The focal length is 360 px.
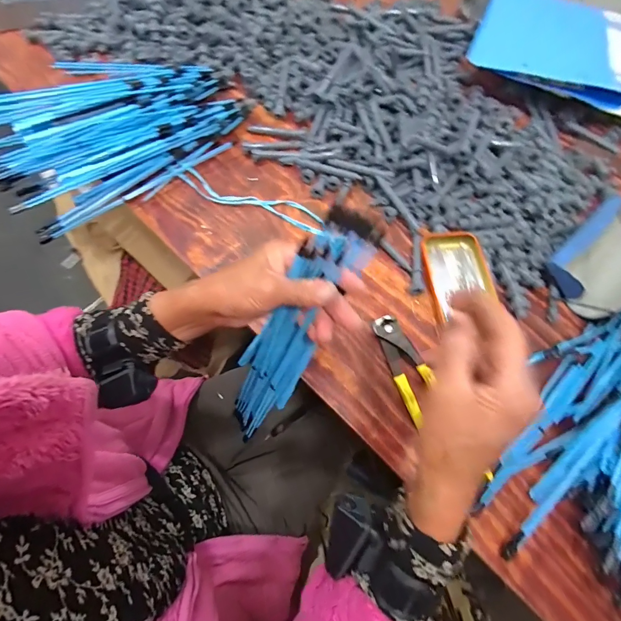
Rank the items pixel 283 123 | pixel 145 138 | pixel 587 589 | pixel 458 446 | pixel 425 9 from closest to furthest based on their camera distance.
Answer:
1. pixel 458 446
2. pixel 587 589
3. pixel 145 138
4. pixel 283 123
5. pixel 425 9

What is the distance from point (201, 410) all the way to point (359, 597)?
0.389 meters

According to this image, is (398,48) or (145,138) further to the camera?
(398,48)

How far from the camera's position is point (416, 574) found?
0.251 metres

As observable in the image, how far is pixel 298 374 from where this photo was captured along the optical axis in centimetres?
41.9

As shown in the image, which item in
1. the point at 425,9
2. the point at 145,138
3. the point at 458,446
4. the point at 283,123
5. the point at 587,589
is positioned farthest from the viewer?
the point at 425,9

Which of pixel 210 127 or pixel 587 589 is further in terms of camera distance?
pixel 210 127

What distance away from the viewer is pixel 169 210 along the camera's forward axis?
52.9 centimetres

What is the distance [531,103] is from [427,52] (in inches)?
7.76

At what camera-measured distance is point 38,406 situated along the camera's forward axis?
0.160m

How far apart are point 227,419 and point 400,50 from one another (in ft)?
2.330

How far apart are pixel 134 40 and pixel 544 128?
0.722 m

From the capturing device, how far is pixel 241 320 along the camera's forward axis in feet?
1.106

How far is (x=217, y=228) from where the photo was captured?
0.512 meters

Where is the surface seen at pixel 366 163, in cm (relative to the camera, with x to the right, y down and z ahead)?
(8.1, -21.6, 53.7)

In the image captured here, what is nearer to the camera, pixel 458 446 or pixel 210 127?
pixel 458 446

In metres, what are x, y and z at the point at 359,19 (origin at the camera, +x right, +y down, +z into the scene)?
(0.085, -0.515, 0.652)

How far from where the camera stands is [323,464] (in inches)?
22.93

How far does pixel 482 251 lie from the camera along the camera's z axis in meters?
0.503

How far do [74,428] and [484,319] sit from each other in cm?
26.0

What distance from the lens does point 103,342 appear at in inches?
13.91

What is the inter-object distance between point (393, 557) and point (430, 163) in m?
0.493

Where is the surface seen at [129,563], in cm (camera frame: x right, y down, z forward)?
(-12.8, 17.8, 25.0)
